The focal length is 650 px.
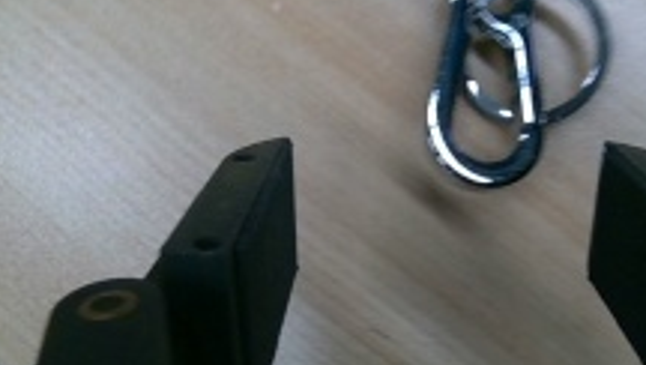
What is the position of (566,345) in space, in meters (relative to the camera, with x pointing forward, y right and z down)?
(0.125, 0.048, 0.032)

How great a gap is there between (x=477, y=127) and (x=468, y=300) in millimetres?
35

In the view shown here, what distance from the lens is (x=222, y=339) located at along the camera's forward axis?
73 mm

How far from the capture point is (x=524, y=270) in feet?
0.416

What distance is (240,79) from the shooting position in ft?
0.448

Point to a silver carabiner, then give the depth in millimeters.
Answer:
(485,79), 129 millimeters

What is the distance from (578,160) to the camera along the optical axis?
0.126 m

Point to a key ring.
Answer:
[572,34]

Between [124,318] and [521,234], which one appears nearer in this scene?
[124,318]

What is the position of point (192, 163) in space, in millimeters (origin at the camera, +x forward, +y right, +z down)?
(137, -26, -4)

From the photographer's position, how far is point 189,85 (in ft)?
0.453

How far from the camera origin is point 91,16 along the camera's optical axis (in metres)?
0.142

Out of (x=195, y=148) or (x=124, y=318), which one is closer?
(x=124, y=318)

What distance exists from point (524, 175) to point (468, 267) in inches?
0.91

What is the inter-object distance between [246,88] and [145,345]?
8.1 centimetres

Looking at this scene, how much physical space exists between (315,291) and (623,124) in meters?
0.071

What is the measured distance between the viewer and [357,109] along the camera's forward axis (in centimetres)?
13.3

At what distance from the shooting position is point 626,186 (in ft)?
0.283
